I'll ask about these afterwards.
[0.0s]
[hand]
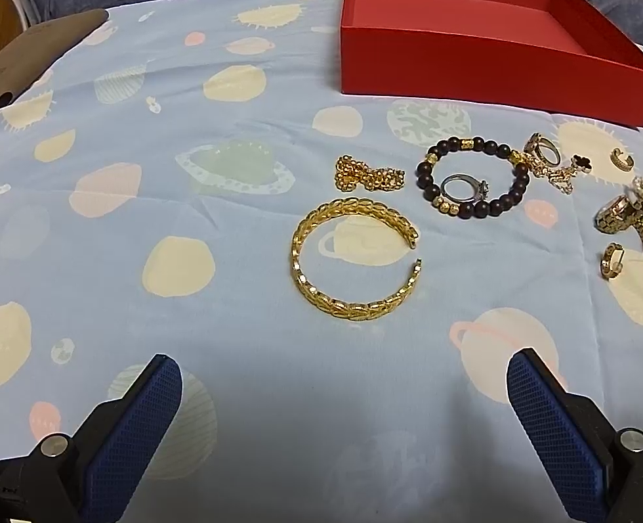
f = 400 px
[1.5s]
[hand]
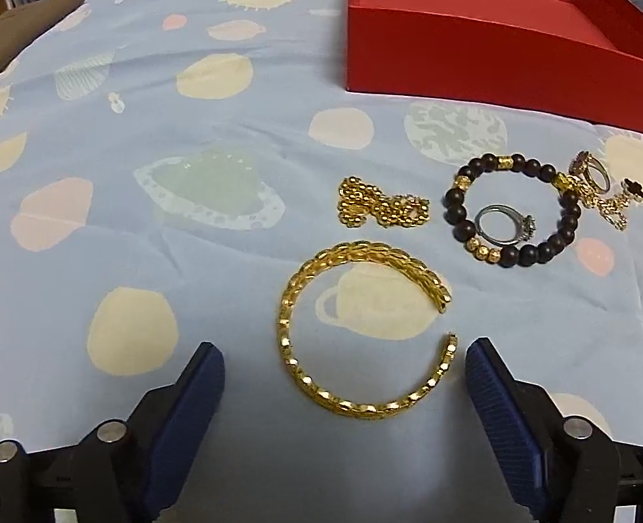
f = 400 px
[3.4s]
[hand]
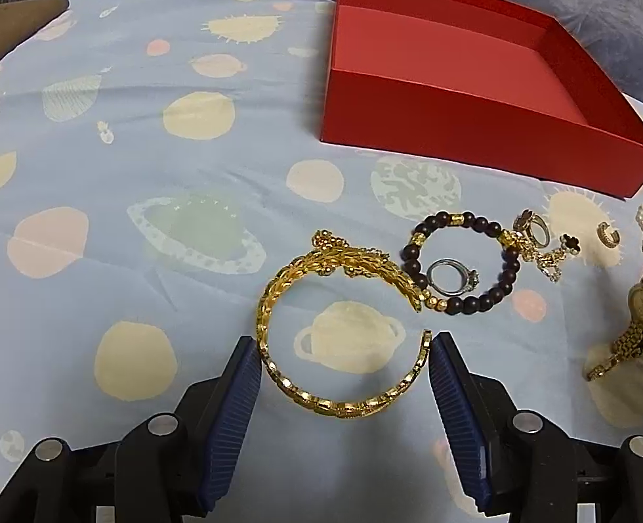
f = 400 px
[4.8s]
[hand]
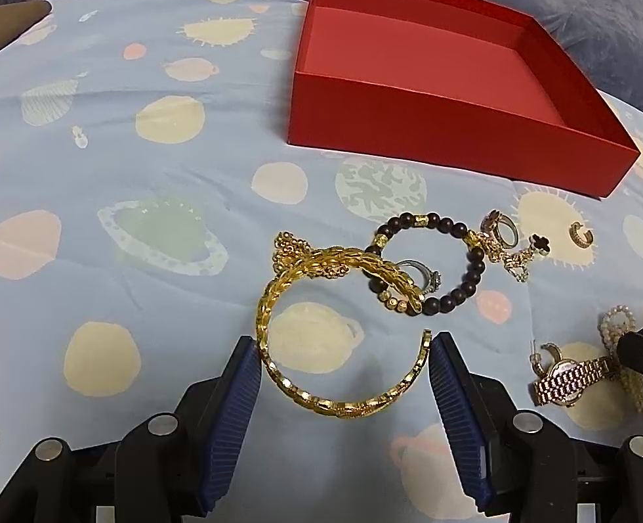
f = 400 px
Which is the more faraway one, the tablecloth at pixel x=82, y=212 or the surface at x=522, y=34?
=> the surface at x=522, y=34
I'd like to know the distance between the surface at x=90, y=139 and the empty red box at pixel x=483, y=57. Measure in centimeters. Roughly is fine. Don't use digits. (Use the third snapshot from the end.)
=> twenty-one centimetres
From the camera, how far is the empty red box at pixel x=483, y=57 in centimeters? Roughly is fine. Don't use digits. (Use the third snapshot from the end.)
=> seventeen centimetres
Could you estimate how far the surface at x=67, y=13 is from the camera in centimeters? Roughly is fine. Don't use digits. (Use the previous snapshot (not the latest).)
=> thirty-one centimetres
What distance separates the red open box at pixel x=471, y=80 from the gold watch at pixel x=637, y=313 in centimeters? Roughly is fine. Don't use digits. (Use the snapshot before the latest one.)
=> twenty-three centimetres
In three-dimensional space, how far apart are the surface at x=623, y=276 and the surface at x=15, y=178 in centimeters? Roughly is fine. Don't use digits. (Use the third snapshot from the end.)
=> thirty centimetres
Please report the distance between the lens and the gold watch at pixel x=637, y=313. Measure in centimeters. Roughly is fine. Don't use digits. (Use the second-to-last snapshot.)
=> sixteen centimetres
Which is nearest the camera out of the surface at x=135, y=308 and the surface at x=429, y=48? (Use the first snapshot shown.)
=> the surface at x=135, y=308
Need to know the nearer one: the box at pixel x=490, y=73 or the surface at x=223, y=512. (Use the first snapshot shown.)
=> the surface at x=223, y=512
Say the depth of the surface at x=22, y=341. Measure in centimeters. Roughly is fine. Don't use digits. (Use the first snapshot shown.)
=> sixteen centimetres
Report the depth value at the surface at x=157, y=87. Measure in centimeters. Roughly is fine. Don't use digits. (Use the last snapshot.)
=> twenty-four centimetres
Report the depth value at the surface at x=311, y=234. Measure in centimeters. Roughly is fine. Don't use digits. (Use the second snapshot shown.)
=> fifteen centimetres
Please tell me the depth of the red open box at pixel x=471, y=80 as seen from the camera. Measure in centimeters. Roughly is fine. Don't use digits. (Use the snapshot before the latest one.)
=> thirty centimetres
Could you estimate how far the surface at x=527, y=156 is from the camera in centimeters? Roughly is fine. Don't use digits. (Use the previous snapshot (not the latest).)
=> twenty-two centimetres
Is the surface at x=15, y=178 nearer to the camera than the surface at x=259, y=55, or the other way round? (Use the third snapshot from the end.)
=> the surface at x=15, y=178
